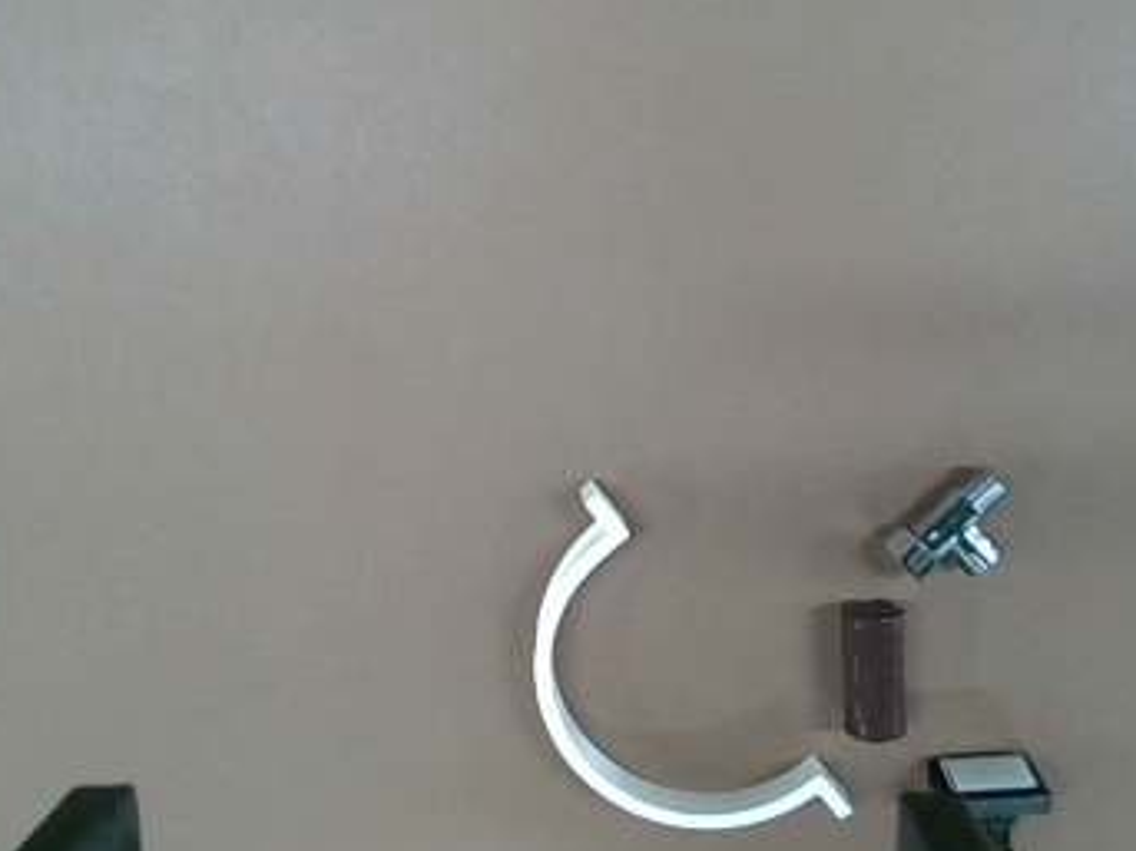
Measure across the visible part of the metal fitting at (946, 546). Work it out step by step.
Physical size ≈ 5.9 cm
Edges: (914, 577), (1008, 489)
Size in pixels = √((1008 - 914)² + (577 - 489)²) = 129 px
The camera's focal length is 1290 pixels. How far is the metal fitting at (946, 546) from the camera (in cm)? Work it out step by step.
Depth = focal length × physical size / size in pixels = 1290 × 5.9 / 129 = 59.0 cm
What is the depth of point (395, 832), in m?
0.627
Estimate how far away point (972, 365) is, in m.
0.598
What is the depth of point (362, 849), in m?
0.628
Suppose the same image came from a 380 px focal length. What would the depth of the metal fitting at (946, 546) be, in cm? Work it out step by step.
Depth = focal length × physical size / size in pixels = 380 × 5.9 / 129 = 17.4 cm
